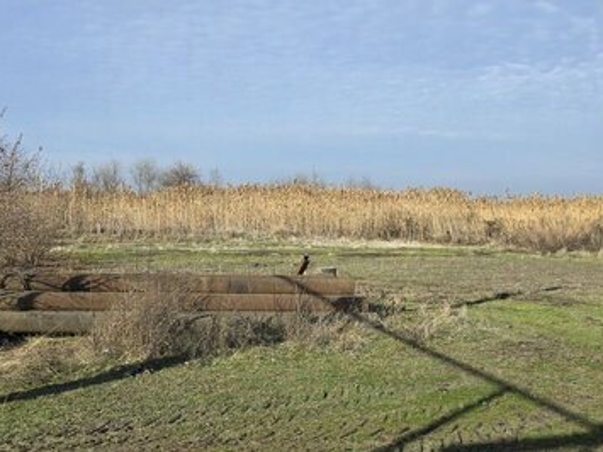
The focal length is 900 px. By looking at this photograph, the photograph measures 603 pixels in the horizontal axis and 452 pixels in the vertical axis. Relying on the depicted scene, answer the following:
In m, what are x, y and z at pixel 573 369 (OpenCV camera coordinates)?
(2.82, 1.49, 9.24)

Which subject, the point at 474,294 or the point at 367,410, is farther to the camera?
the point at 474,294

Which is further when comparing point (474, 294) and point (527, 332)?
point (474, 294)

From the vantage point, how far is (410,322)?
39.6 feet

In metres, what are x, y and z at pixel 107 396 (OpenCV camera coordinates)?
(-1.73, 1.53, 8.08)

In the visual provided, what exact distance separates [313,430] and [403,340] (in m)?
4.09

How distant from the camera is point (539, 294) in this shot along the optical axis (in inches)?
659

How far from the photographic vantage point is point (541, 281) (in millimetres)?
19972

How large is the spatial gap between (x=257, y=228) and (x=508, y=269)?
52.3 feet

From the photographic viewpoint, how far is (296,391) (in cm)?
819

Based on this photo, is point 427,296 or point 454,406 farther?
point 427,296

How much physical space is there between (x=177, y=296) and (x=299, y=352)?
63.3 inches

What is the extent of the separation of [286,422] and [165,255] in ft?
62.5

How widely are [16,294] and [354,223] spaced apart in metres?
27.3

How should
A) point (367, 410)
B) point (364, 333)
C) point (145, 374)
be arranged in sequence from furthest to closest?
point (364, 333) → point (145, 374) → point (367, 410)

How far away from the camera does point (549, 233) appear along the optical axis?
3416 cm

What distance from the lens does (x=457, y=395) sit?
802 cm

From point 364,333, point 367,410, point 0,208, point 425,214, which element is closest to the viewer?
point 367,410

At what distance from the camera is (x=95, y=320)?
10.1 m

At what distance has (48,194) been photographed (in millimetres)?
22721

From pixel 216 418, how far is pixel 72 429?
1122 millimetres

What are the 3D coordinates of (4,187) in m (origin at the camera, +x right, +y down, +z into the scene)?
(-4.37, -0.56, 13.31)

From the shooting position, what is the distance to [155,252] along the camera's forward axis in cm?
2761
